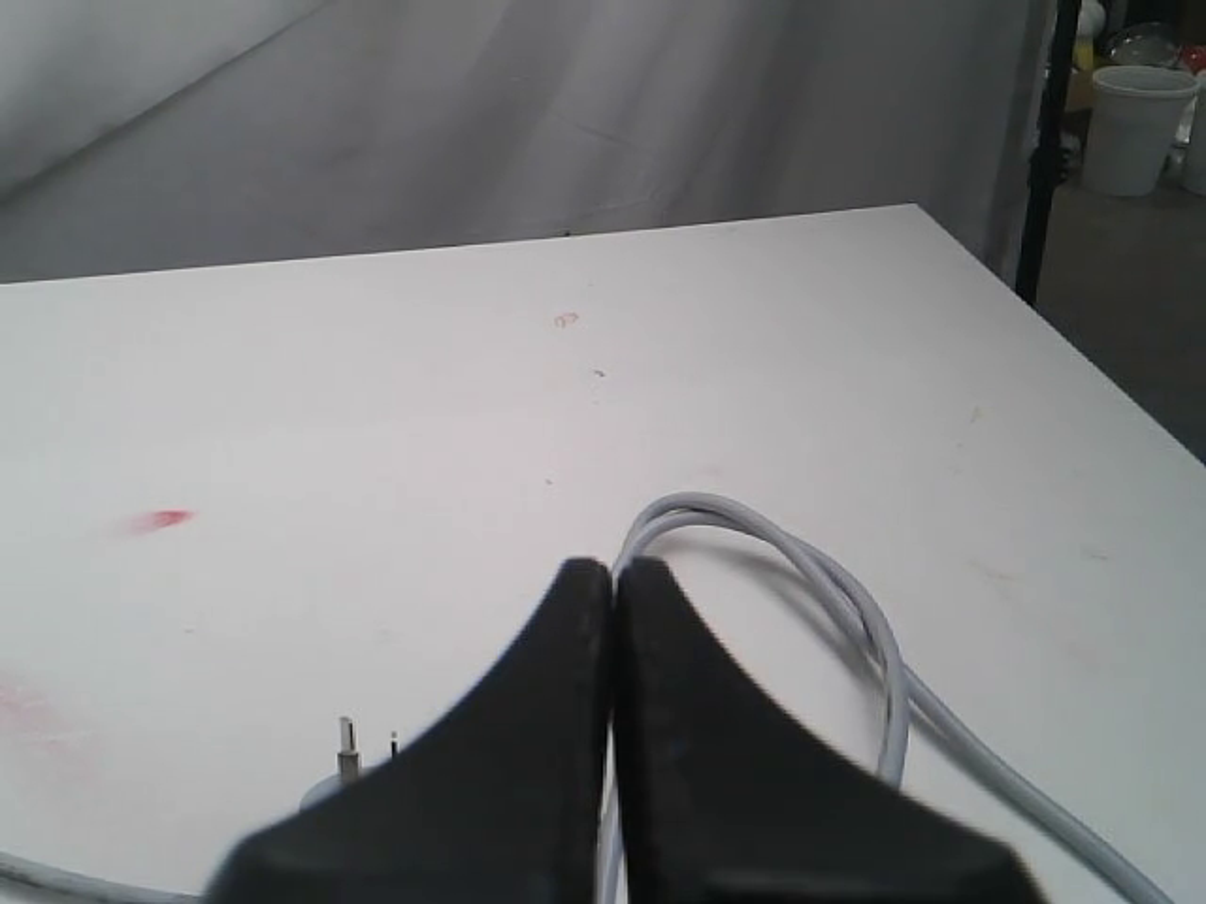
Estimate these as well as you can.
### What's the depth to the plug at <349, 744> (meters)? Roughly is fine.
0.3

